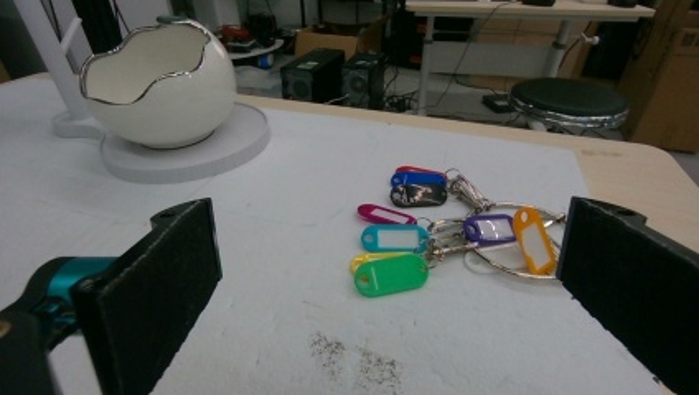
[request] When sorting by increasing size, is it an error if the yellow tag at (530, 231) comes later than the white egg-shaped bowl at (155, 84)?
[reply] yes
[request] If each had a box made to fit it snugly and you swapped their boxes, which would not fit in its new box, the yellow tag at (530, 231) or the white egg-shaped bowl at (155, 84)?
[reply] the white egg-shaped bowl
